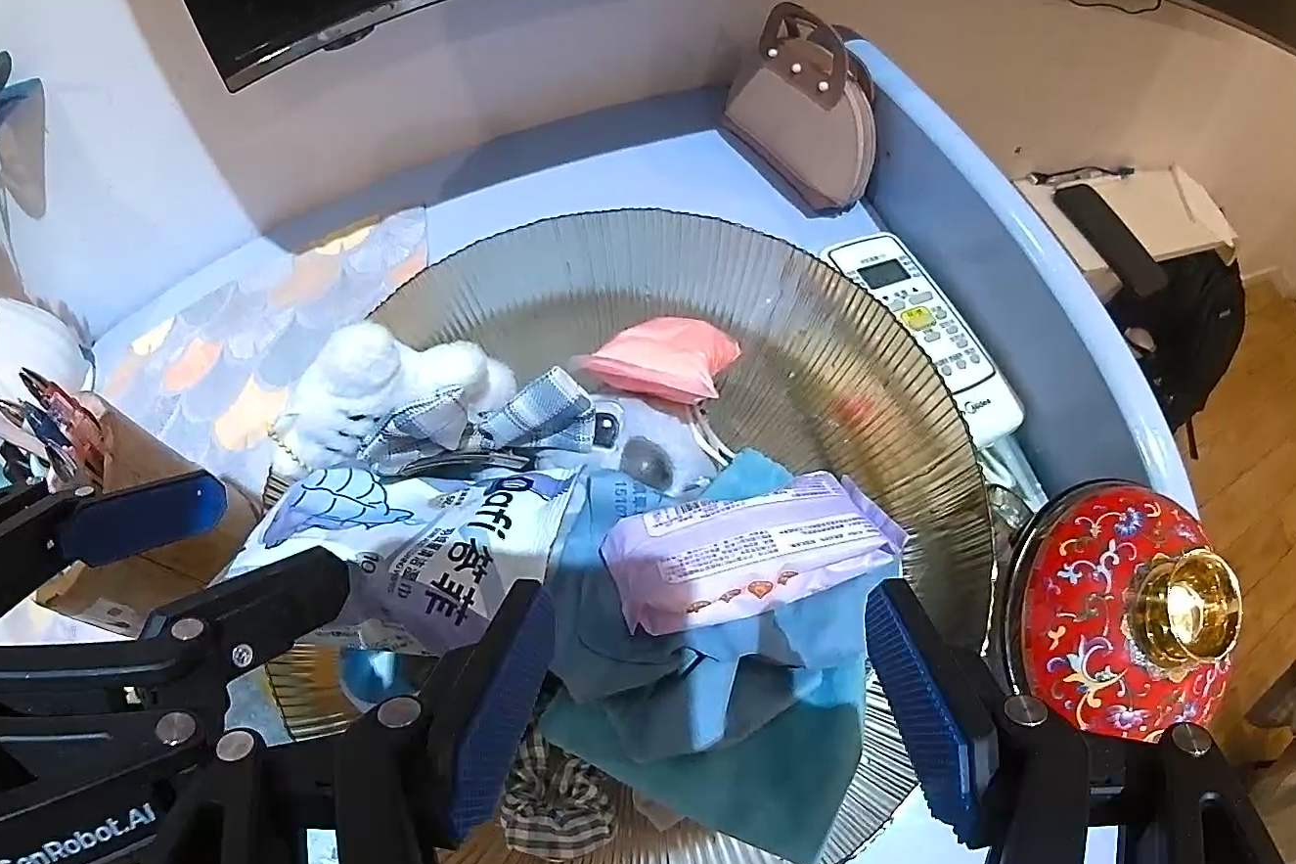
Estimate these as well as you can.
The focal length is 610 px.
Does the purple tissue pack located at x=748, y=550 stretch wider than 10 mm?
Yep
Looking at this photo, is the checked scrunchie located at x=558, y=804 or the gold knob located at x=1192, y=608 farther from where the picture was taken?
checked scrunchie
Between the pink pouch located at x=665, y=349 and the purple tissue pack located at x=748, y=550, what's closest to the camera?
purple tissue pack
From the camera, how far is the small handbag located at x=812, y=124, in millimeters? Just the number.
305
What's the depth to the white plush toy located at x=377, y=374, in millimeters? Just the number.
172
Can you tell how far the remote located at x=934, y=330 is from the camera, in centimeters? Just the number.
28.4
